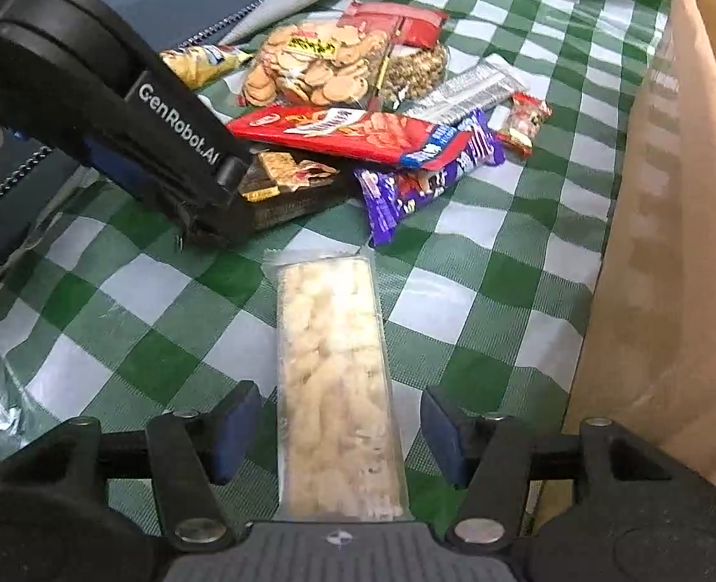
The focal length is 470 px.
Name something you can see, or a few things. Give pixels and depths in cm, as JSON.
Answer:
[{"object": "cracker pack", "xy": [283, 188], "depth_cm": 22.7}]

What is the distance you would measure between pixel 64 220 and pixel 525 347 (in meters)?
0.26

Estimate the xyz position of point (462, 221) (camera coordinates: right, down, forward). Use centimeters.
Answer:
(5.7, -3.8, 25.2)

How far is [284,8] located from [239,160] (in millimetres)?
302

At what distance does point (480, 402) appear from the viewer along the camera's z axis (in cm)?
19.6

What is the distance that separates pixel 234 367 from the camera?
19.8cm

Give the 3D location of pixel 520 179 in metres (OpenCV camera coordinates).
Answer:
(0.102, -0.069, 0.278)

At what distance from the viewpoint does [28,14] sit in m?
0.07

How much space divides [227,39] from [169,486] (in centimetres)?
38.9

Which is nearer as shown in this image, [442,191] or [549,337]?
[549,337]

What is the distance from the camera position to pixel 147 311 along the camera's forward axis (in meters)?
0.21

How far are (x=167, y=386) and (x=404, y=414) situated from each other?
10.2 cm

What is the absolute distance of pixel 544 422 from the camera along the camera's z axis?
0.19 metres

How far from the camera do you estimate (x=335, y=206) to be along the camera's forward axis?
0.831 ft

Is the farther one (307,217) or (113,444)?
(307,217)

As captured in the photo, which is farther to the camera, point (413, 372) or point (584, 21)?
point (584, 21)

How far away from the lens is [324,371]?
0.14 meters

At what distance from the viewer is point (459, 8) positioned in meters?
0.41
